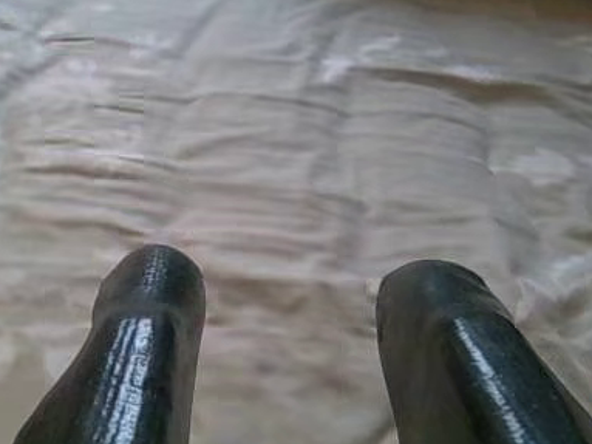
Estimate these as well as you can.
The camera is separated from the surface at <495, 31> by 765 mm.
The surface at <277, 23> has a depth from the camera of 692 mm.
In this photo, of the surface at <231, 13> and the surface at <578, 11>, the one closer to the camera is the surface at <231, 13>.
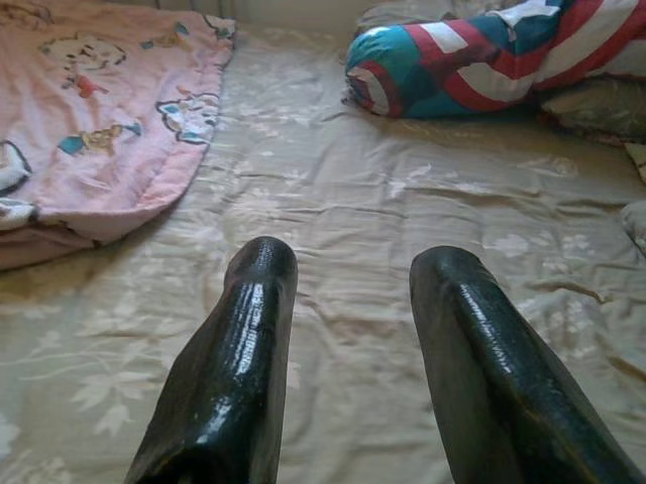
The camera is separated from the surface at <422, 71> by 860 mm.
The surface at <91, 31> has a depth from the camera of 1029 mm.
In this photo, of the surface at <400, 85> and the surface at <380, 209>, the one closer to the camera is the surface at <380, 209>.
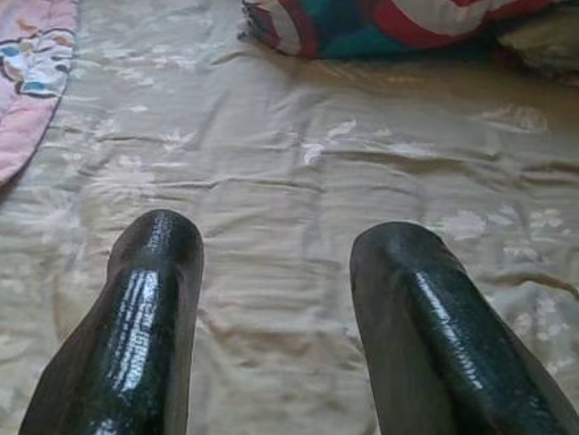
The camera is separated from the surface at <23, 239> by 524 mm.
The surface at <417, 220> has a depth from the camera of 688 mm.
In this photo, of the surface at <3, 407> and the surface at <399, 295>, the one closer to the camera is the surface at <399, 295>.
